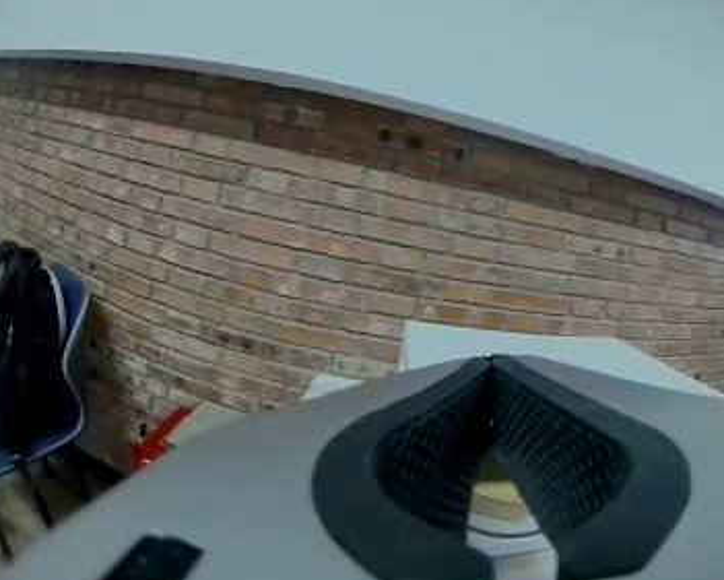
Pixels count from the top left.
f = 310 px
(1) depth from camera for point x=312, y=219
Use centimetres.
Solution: Point x=312, y=219 sits about 78.2 cm away.
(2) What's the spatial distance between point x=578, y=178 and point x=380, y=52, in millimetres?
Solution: The distance is about 617 mm.
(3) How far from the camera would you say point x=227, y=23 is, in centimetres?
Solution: Around 59.0 cm.
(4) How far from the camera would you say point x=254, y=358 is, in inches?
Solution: Looks like 34.7 in.
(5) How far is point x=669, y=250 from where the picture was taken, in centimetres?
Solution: Maybe 66.2 cm.
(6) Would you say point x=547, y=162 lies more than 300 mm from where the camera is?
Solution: yep
